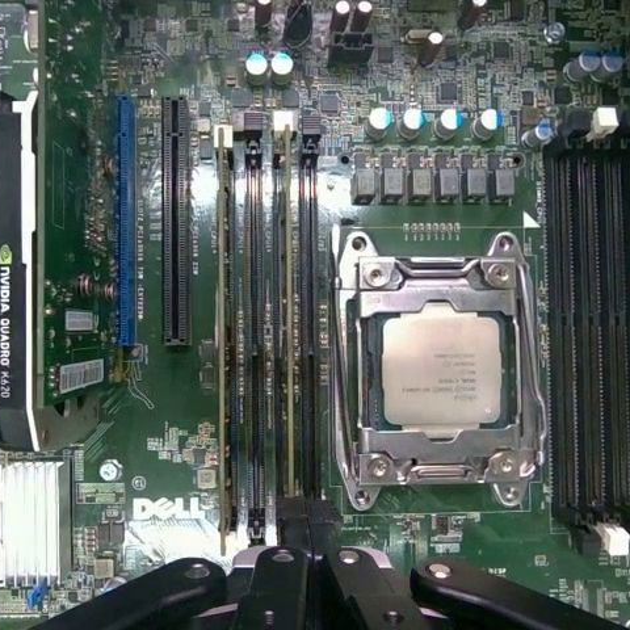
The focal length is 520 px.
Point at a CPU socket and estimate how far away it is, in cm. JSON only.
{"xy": [439, 399], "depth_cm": 18.7}
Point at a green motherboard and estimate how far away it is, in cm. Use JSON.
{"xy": [145, 353], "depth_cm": 19.3}
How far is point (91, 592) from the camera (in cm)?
19.0
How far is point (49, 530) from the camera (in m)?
0.181
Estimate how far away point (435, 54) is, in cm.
19.3
